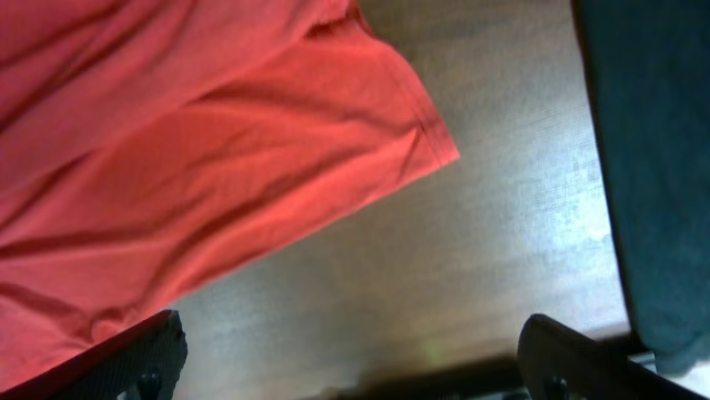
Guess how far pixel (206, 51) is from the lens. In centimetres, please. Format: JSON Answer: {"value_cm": 25.4}
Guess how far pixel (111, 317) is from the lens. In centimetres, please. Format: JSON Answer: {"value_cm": 37.2}
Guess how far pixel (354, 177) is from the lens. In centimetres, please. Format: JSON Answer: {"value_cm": 28.8}
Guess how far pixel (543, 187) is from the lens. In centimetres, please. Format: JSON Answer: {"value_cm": 28.2}
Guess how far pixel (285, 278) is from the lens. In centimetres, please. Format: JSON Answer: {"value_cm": 33.7}
